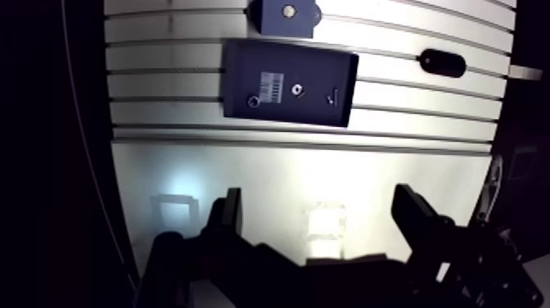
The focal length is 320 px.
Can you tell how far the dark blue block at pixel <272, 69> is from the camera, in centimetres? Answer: 49.8 cm
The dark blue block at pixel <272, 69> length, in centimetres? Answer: 21.5 cm
